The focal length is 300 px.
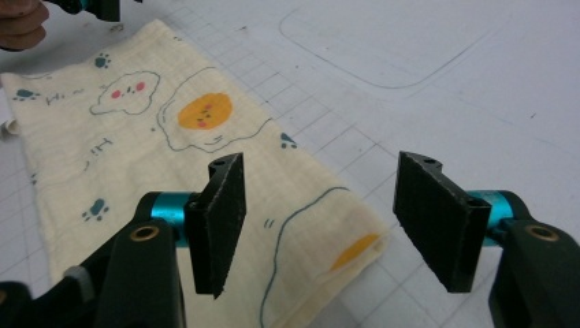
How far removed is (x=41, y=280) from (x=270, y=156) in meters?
0.135

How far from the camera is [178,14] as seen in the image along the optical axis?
313 mm

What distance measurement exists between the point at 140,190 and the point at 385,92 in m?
0.162

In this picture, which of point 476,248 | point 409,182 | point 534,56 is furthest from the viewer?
point 534,56

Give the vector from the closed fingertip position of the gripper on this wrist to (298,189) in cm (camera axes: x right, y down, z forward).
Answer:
(-0.4, 0.7, 3.9)

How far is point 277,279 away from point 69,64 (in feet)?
0.999

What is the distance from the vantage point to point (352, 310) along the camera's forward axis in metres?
0.119

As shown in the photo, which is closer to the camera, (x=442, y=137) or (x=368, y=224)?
(x=368, y=224)

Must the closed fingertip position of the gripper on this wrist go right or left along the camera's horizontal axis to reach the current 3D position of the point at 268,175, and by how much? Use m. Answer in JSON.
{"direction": "left", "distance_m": 0.020}

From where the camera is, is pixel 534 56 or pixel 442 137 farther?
pixel 534 56

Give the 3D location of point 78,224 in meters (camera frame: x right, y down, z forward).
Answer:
(-0.122, 0.035, 0.170)

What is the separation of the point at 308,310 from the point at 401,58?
173 millimetres

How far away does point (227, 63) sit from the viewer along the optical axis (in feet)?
0.789

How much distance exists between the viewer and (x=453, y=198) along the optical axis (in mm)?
70

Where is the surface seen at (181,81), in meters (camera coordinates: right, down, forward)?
(-0.081, -0.062, 0.222)

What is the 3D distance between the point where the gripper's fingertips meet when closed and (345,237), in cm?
3.6

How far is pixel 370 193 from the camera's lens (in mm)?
149

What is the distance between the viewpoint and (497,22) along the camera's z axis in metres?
0.210

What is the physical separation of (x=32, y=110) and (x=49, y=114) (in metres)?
0.014

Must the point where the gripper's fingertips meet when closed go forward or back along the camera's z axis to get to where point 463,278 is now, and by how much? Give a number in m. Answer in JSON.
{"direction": "back", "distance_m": 0.043}

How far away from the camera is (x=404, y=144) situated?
0.534 ft

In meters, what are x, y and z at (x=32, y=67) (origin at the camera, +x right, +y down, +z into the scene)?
(-0.263, -0.098, 0.302)

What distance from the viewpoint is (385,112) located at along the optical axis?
17.8cm

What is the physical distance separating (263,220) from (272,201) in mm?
11

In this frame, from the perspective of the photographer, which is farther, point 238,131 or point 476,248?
point 238,131

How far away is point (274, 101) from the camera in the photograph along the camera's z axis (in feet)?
0.664

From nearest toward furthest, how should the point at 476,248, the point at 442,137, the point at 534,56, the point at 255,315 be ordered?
the point at 476,248, the point at 255,315, the point at 442,137, the point at 534,56
